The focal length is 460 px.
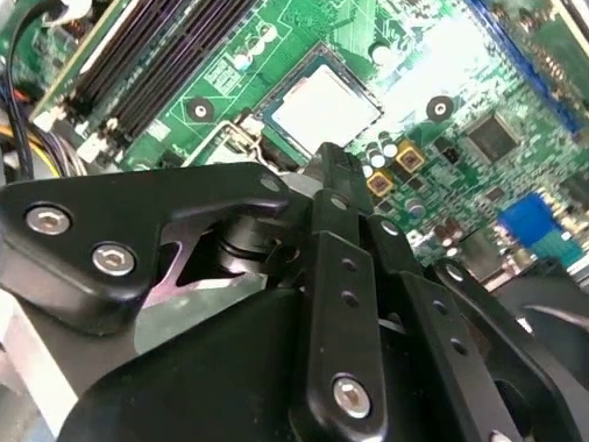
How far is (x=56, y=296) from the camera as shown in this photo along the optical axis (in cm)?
6.8

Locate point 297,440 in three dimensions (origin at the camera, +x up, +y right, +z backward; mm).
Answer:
(-29, 0, -63)

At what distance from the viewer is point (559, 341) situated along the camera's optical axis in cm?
17.0

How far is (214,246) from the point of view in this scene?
0.111m

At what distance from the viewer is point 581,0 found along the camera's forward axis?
0.113m

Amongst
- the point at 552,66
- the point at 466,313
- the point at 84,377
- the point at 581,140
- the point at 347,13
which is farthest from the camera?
the point at 581,140

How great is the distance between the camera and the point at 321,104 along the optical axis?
0.639 ft

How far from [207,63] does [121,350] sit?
0.148m

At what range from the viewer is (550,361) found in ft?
0.338

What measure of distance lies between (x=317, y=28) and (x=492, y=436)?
160 millimetres

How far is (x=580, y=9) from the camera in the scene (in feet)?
0.374

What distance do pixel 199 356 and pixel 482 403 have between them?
0.046 metres

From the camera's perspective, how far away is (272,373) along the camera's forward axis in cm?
7.1

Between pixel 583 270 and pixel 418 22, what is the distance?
13.4 cm

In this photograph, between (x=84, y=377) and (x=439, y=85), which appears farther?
(x=439, y=85)

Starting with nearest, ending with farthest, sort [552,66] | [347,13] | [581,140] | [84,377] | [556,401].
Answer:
[84,377], [556,401], [552,66], [347,13], [581,140]

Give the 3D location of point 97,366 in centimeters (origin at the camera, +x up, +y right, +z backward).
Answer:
(-2.1, -2.9, -6.8)

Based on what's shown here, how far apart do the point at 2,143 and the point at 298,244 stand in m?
0.176

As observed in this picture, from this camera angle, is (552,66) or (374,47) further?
(374,47)

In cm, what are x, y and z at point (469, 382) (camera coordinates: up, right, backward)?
(-2.7, 2.9, -7.8)

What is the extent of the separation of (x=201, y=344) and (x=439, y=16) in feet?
0.544

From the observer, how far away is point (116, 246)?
0.075 m
